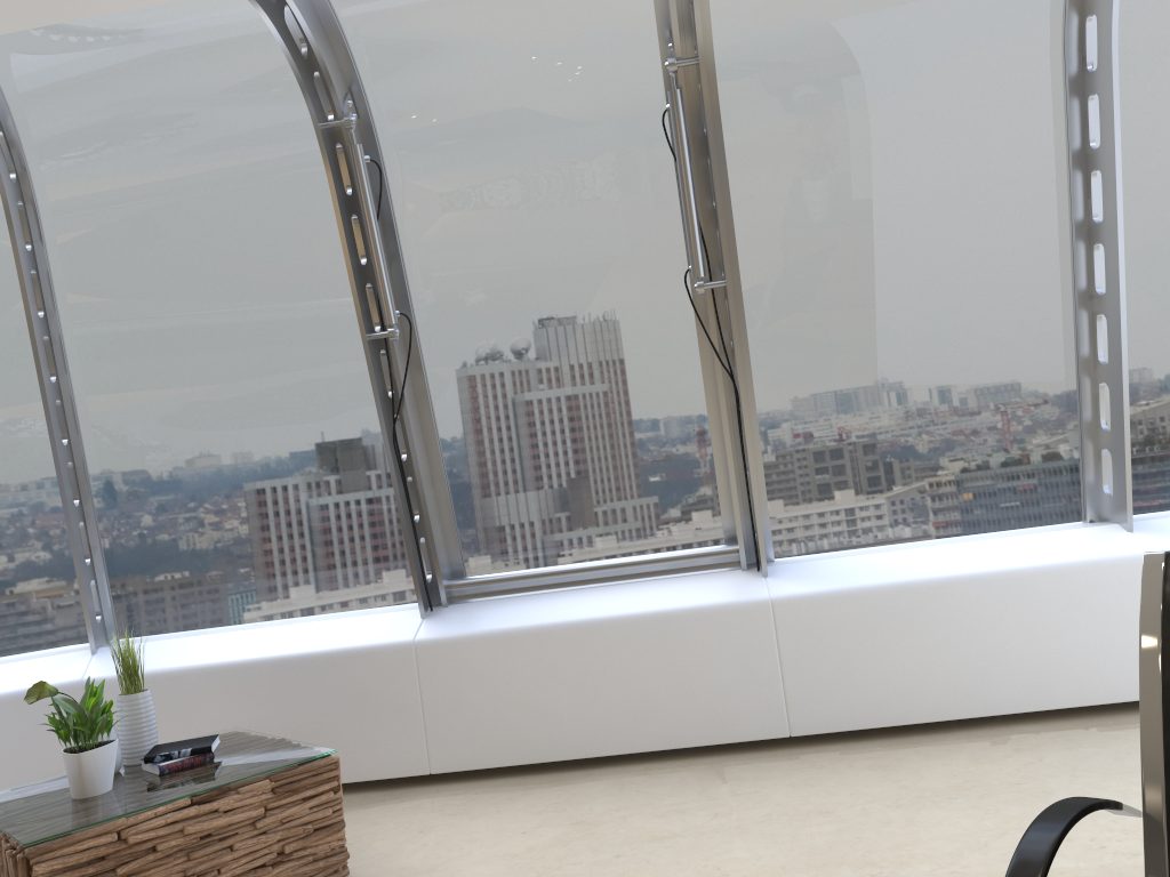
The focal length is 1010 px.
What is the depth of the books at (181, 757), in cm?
351.9
